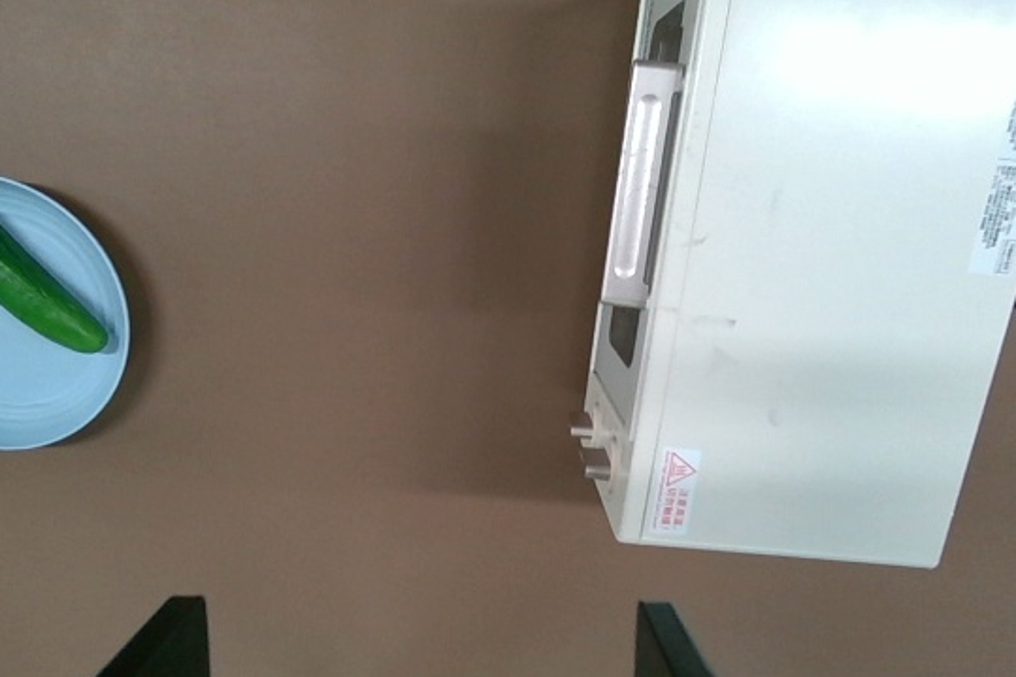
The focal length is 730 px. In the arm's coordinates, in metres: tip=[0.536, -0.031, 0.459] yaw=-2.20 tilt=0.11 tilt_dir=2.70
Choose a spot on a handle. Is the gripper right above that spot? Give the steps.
Handle: pixel (641, 181)
Where the gripper would land: (460, 289)
Gap right in the image ≈ 0.104 m
Gap up in the image ≈ 0.085 m
Image right, in the arm's axes = (cos(yaw), sin(yaw)) = (cos(-2.20), sin(-2.20)) = (-0.589, -0.808)
Image up, in the arm's axes = (-sin(yaw), cos(yaw)) = (0.808, -0.589)
Move = gap right · image right + gap up · image up = 0.104 · (-0.589, -0.808) + 0.085 · (0.808, -0.589) = (0.007, -0.134) m
New position = tip + move = (0.536, -0.031) + (0.007, -0.134) = (0.543, -0.165) m
Length of the move = √(0.007² + (-0.134)²) = 0.134 m
Lined up (within 0.02 m)? 0.134 ≥ 0.02, so no
